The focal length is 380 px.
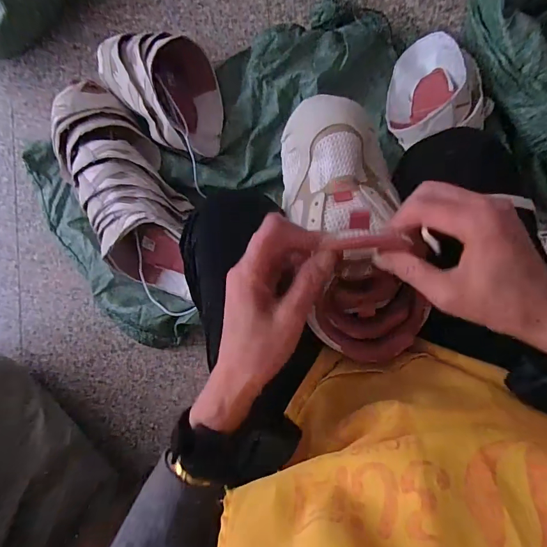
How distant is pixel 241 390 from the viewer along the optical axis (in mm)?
260

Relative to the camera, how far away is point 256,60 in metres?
0.71

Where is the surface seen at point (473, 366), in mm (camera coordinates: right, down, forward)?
(168, 78, 322)

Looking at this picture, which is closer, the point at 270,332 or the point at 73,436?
the point at 270,332

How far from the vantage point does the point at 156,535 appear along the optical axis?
25.3 centimetres

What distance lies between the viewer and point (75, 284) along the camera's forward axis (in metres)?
0.79

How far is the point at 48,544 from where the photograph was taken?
574mm

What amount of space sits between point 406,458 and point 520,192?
0.68 m

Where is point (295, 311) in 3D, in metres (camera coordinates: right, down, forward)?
(0.016, 0.027, 0.270)

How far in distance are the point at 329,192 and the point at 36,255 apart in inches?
27.85

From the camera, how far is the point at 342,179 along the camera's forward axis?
13.32 inches

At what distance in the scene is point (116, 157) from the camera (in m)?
0.67

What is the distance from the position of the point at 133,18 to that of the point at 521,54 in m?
0.74

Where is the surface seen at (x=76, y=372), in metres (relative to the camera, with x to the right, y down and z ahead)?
(-0.404, 0.203, 0.784)

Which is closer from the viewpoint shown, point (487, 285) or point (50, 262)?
point (487, 285)

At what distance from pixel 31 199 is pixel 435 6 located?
885 millimetres

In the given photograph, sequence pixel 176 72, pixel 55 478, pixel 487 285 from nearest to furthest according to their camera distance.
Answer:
pixel 487 285 < pixel 55 478 < pixel 176 72

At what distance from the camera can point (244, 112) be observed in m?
0.74

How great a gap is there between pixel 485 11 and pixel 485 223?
0.60m

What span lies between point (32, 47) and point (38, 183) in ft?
0.91

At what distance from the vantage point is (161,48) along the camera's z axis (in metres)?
0.67

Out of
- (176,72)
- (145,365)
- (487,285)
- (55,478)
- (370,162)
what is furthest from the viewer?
(145,365)

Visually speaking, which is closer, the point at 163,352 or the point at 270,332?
the point at 270,332
